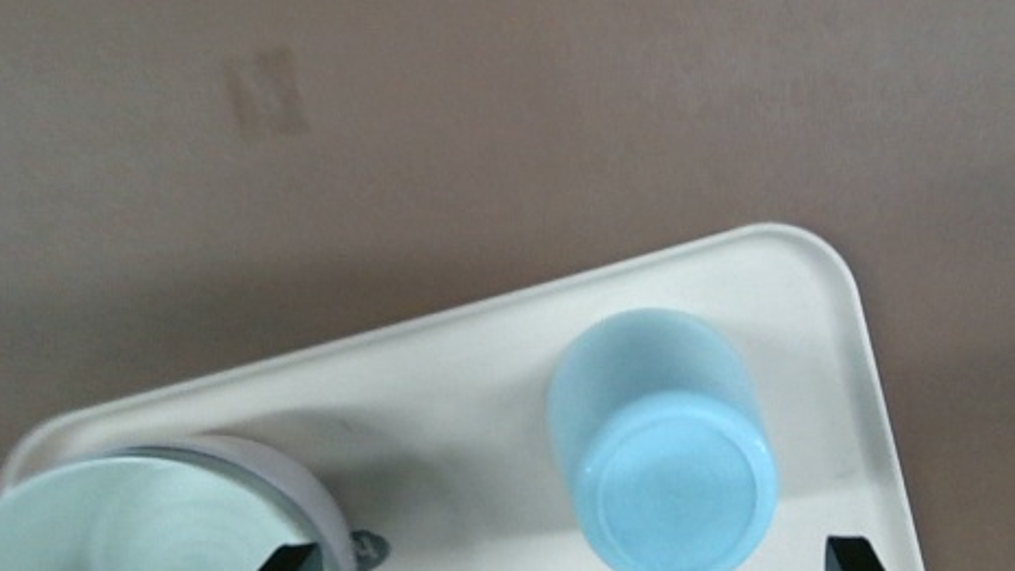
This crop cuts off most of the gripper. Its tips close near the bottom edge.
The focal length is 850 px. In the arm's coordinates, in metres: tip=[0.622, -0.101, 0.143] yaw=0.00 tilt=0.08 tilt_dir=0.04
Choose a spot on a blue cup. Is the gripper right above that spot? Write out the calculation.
Blue cup: at (665, 465)
Going straight down, the gripper lands at: (575, 425)
Gap right in the picture ≈ 0.025 m
Gap up in the picture ≈ -0.007 m
Picture right, in the arm's axes = (cos(yaw), sin(yaw)) = (cos(0.00), sin(0.00)) = (1.000, 0.000)
Picture up, in the arm's axes = (-sin(yaw), cos(yaw)) = (0.000, 1.000)
Move = gap right × picture right + gap up × picture up = 0.025 × (1.000, 0.000) + (-0.007) × (0.000, 1.000) = (0.025, -0.007) m
New position = tip + move = (0.622, -0.101) + (0.025, -0.007) = (0.647, -0.108) m
Length of the move = √(0.025² + (-0.007)²) = 0.026 m
Lined up (within 0.02 m)? 0.026 ≥ 0.02, so no
